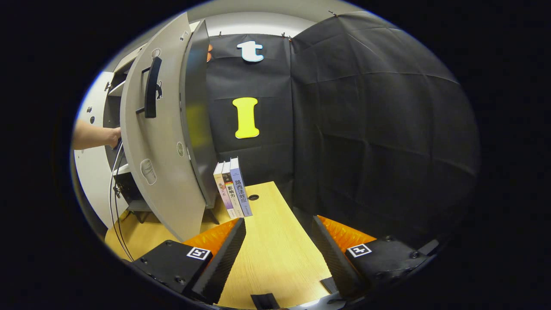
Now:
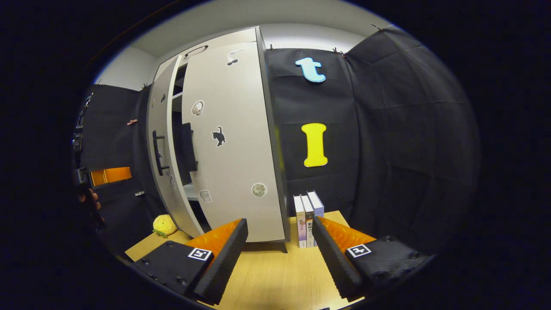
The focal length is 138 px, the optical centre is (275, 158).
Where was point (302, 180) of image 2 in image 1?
[235, 151]
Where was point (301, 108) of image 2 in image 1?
[235, 85]
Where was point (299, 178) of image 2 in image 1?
[232, 149]
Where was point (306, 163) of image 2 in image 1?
[237, 135]
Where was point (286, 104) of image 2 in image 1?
[220, 82]
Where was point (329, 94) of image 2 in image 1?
[265, 72]
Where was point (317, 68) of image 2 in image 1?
[257, 49]
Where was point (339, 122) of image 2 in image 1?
[272, 97]
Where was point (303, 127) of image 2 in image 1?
[234, 101]
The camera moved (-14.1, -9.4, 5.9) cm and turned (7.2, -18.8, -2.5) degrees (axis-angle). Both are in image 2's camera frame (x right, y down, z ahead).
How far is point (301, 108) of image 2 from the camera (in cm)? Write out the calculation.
In image 1: (235, 85)
Lens distortion: too large to triangulate
Estimated depth ≈ 77.7 cm
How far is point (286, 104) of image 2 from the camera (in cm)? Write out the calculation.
In image 1: (220, 82)
Lens distortion: too large to triangulate
Estimated depth ≈ 76.5 cm
